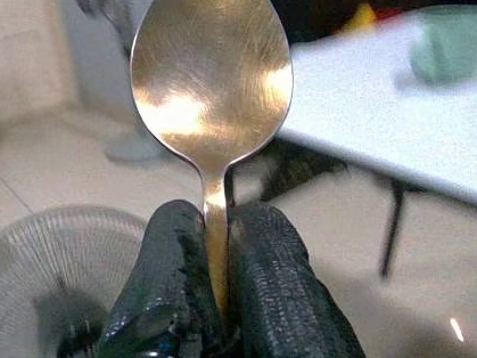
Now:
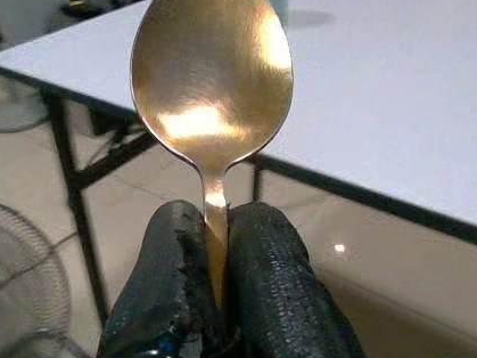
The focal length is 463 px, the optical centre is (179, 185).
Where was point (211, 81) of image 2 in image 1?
moved
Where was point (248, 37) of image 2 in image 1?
moved
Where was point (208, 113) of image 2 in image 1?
moved
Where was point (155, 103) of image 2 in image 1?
moved
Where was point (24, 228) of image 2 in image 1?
hidden
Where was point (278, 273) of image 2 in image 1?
on the gripper
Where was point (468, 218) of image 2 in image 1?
out of view
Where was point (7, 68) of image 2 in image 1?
hidden
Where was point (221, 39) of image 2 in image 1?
moved
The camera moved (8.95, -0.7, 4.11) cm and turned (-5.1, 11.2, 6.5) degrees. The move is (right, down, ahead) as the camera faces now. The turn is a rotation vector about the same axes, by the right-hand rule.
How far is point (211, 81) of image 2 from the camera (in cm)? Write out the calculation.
Same point in image 1: it moved, so can't triangulate
Depth: about 11.9 cm
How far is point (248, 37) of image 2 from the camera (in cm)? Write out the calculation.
Same point in image 1: it moved, so can't triangulate
Depth: about 12.0 cm
